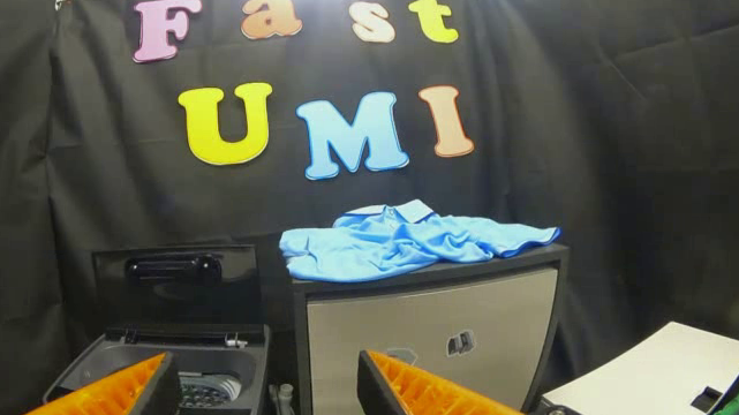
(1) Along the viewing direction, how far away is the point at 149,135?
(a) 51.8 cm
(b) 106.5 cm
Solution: b
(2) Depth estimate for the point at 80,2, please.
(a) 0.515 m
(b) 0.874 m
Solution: b
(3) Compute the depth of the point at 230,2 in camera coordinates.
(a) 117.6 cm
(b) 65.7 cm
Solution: a
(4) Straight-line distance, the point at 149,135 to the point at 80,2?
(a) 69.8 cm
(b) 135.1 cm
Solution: a
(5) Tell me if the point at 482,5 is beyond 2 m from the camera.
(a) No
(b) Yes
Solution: a
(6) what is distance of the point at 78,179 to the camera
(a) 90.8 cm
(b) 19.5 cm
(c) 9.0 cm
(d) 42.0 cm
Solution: a
